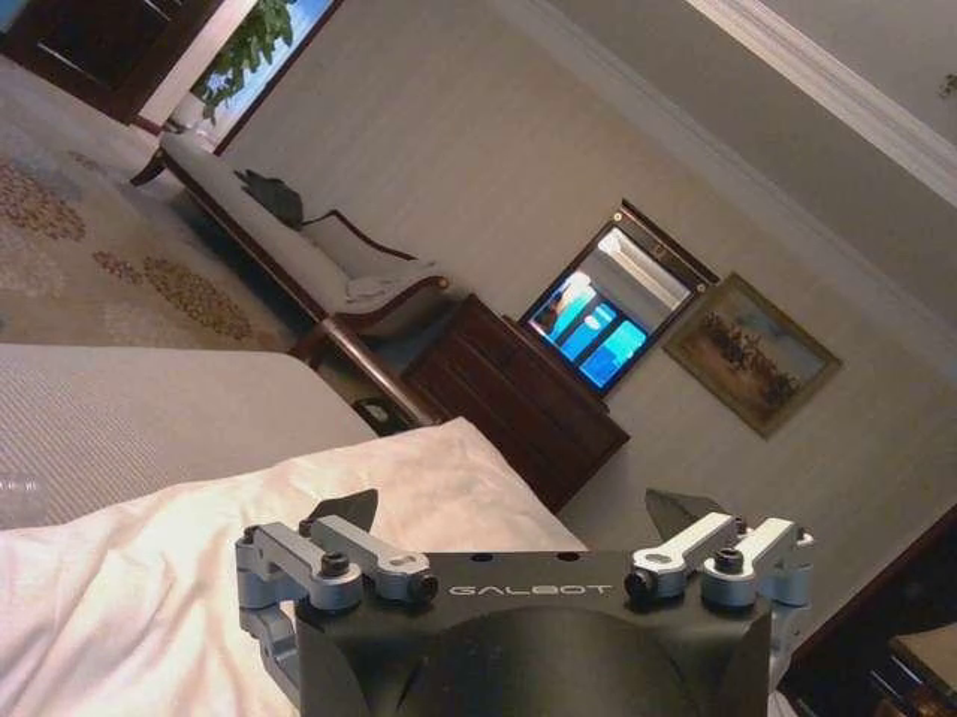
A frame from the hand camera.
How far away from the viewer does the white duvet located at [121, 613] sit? Somewhere near 18.3 inches.
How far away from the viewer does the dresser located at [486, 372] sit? Somewhere near 125.8 inches.
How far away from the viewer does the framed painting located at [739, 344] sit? Somewhere near 135.0 inches.
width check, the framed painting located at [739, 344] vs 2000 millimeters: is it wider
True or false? false
